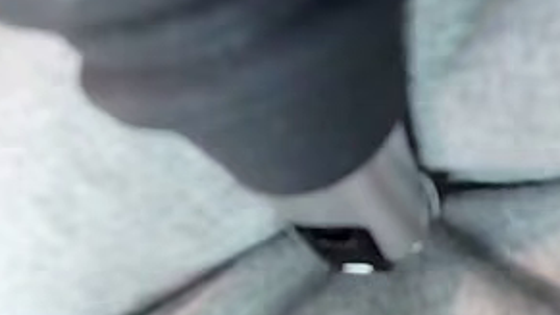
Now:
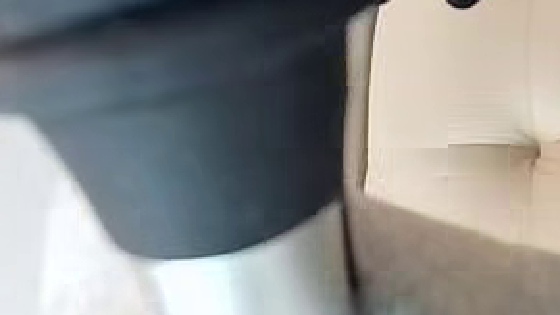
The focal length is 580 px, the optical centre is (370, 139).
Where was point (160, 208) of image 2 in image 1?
moved
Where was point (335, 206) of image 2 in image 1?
on the gripper
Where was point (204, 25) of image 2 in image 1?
on the gripper
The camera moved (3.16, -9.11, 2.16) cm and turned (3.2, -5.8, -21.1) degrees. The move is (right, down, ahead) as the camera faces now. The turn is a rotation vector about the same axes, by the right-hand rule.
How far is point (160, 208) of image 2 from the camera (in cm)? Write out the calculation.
Same point in image 1: it moved, so can't triangulate
Depth by eye ≈ 6.3 cm
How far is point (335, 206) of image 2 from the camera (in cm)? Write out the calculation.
Same point in image 1: it moves with the camera, so can't triangulate
Depth by eye ≈ 7.2 cm
